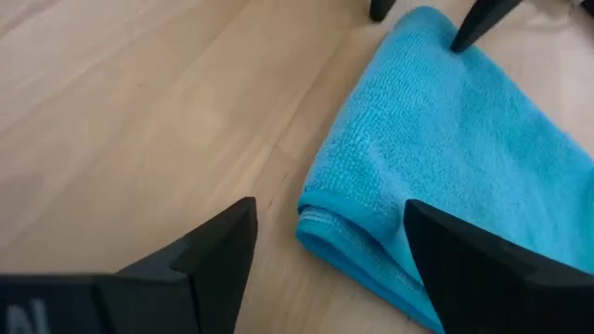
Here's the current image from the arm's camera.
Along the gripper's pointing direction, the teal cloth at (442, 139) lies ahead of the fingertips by 4.4 centimeters.
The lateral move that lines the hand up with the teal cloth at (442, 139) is 5.9 centimeters right.
